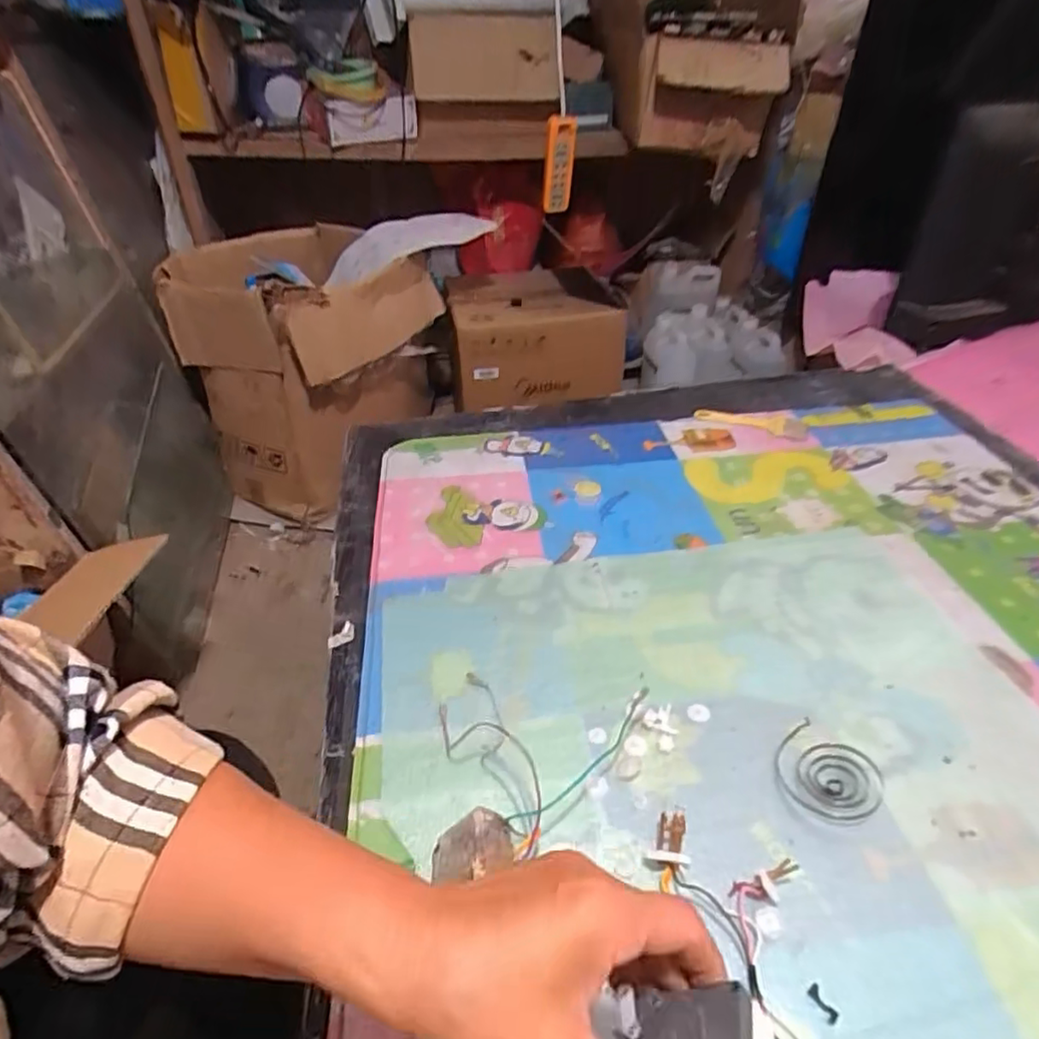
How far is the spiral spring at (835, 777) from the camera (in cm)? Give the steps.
Opposite edges: (778, 746), (878, 808)
True span ≈ 9.9 cm
Span in pixels = √((878 - 778)² + (808 - 746)²) = 118 px
Focal length ≈ 620 px
Depth = focal length · true span / span in pixels = 620 · 9.9 / 118 = 52.0 cm
